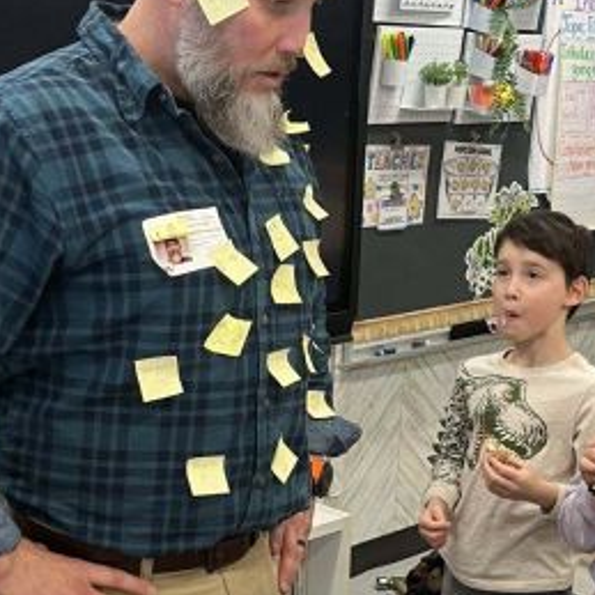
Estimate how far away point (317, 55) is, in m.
1.603
